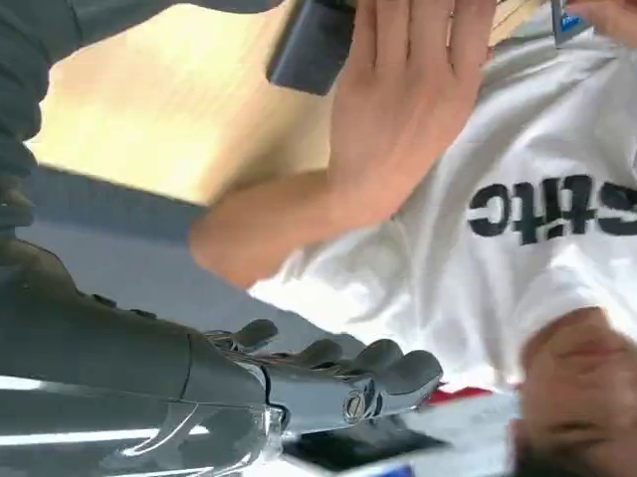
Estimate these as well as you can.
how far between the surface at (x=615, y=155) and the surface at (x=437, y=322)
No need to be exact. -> 27 cm
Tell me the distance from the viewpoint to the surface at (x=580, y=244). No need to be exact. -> 45 cm
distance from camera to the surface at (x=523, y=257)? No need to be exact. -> 46 cm
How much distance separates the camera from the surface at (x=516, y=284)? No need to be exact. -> 46 cm
